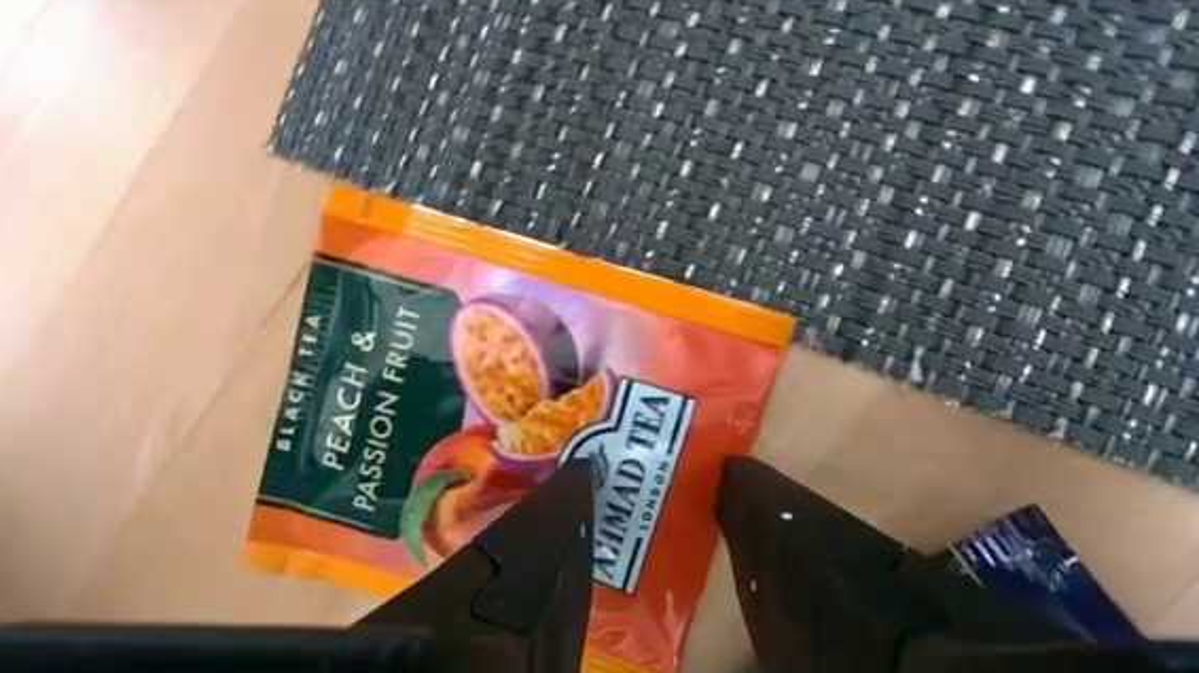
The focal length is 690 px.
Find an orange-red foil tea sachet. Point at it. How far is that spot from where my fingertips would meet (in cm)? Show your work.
Where the fingertips would meet: at (641, 486), depth ~ 11.0 cm
Orange-red foil tea sachet: at (498, 358), depth ~ 11.0 cm
Ahead = object depth - fingertip depth = 11.0 - 11.0 = 0.0 cm
Right of the fingertips ~ -2.3 cm
Down from the fingertips ~ -2.0 cm
Total distance = sqrt(ahead**2 + right**2 + down**2) = sqrt(0.0**2 + (-2.3)**2 + (-2.0)**2) = 3.0 cm
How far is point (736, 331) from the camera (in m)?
0.10
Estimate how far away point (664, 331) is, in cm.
10.4
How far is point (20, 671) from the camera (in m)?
0.04
